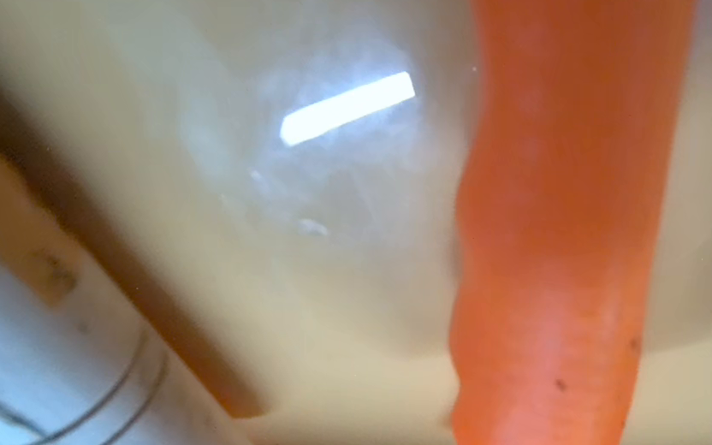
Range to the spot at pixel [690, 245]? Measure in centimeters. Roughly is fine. approximately 7cm
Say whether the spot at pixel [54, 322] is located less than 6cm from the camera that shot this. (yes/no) no
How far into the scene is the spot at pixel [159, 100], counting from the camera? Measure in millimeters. approximately 76mm
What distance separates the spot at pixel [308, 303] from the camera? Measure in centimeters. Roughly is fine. approximately 10cm
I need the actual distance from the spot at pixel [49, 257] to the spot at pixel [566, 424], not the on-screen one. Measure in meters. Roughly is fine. approximately 0.07m
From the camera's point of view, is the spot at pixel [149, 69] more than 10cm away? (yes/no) no
